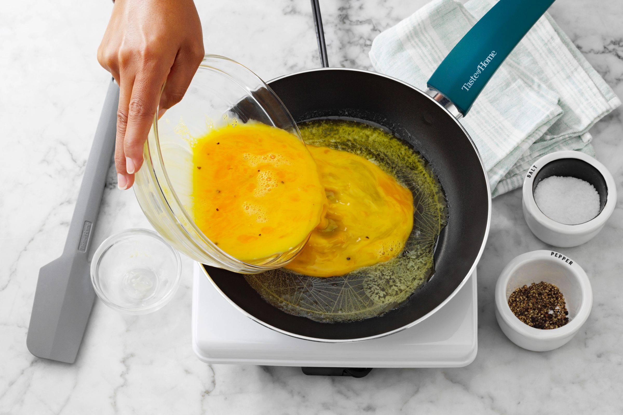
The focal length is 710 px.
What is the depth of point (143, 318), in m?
0.732
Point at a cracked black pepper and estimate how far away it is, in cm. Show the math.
Location: (539, 305)
Edges: (510, 296), (567, 315)
Span in pixels = sqrt((567 - 510)^2 + (315 - 296)^2) = 60 px
True span: about 5.7 cm
Distance = focal length * true span / span in pixels = 710 * 5.7 / 60 = 67.5 cm
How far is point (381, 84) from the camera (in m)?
0.688
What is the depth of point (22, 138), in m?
0.795
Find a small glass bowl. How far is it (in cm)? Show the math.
Location: (174, 155)
Edges: (182, 253), (227, 58)
Span in pixels = sqrt((227 - 182)^2 + (253 - 58)^2) = 200 px
True span: about 16.7 cm
Distance = focal length * true span / span in pixels = 710 * 16.7 / 200 = 59.3 cm
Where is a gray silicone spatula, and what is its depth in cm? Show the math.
Location: (73, 262)
Edges: (48, 357), (116, 86)
Span in pixels = sqrt((116 - 48)^2 + (357 - 86)^2) = 279 px
True span: about 28.2 cm
Distance = focal length * true span / span in pixels = 710 * 28.2 / 279 = 71.8 cm
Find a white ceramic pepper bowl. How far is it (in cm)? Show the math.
Location: (536, 274)
Edges: (521, 346), (562, 254)
Span in pixels = sqrt((562 - 521)^2 + (346 - 254)^2) = 101 px
True span: about 9.5 cm
Distance = focal length * true span / span in pixels = 710 * 9.5 / 101 = 66.8 cm
